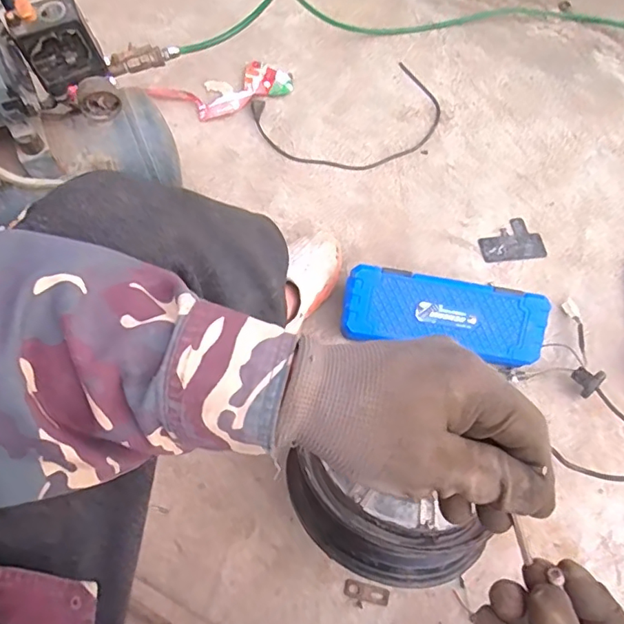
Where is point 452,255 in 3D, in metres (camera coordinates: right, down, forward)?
(0.247, -0.099, 0.909)

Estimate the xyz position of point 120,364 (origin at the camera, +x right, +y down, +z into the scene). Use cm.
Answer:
(-9.3, 2.5, 24.9)

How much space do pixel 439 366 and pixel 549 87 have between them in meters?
1.052

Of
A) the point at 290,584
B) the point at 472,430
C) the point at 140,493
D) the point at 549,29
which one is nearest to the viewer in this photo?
the point at 472,430

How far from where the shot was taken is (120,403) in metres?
0.258

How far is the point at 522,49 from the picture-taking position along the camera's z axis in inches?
43.79

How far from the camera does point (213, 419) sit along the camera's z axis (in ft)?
0.806

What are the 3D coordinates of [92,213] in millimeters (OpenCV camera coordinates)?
(-141, -63, 332)

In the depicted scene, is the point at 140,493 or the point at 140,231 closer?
the point at 140,231

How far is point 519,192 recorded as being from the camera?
3.161 feet

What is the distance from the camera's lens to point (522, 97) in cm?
104.4

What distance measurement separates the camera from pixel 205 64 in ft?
3.347

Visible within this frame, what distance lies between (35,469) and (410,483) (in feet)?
0.650

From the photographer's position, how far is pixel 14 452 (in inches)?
10.20

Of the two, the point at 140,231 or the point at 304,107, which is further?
the point at 304,107

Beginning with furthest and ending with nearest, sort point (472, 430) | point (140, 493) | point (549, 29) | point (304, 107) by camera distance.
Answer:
point (549, 29), point (304, 107), point (140, 493), point (472, 430)

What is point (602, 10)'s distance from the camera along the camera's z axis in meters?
1.225

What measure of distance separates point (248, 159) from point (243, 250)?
18.73 inches

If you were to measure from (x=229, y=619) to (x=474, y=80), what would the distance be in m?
1.060

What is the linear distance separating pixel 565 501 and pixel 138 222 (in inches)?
28.61

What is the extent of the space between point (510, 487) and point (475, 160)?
0.861 metres

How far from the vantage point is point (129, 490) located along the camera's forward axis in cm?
39.6

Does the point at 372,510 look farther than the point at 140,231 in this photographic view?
Yes
